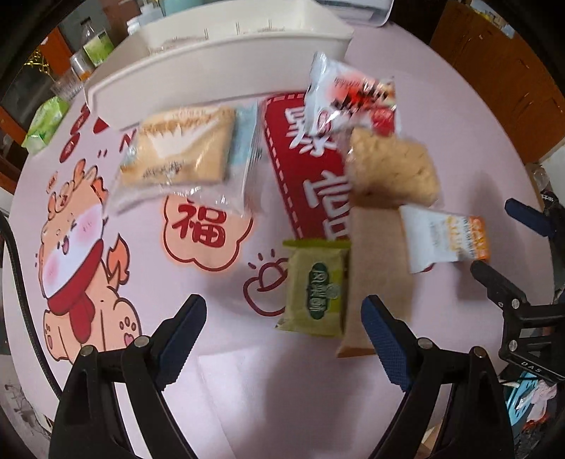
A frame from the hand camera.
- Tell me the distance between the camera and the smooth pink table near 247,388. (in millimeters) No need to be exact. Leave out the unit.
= 137
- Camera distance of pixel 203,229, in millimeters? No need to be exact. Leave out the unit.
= 170
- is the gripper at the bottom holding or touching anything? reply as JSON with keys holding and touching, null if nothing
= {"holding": null, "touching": null}
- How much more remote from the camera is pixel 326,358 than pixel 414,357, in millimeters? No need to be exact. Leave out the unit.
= 84
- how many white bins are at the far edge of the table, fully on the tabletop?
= There is one white bin there.
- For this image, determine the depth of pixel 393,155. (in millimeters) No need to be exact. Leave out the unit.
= 156
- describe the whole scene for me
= A pale pink table printed with a cartoon animal, red Chinese characters and small fruit drawings has several small wrapped items on it, with a white bin at the far edge. Black gripper fingers reach in from the bottom, and more black hardware shows at the right. Wooden cabinet fronts are visible in the top right corner.
